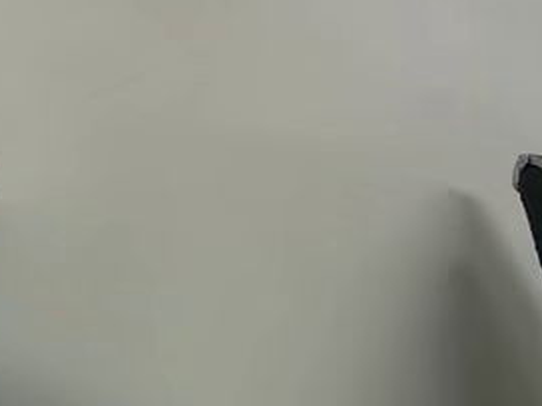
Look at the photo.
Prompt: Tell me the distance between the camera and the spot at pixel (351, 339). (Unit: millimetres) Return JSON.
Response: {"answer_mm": 103}

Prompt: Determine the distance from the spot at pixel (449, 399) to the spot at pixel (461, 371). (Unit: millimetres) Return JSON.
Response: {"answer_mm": 4}

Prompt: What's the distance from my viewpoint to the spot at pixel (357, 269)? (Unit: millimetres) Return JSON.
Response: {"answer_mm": 107}

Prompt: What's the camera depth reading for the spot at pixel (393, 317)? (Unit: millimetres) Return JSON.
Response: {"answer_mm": 105}

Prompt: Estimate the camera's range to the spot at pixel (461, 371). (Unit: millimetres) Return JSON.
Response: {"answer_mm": 101}

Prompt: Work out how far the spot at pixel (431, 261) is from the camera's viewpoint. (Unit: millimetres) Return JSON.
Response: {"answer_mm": 111}

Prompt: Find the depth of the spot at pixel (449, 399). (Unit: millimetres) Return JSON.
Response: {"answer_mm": 98}

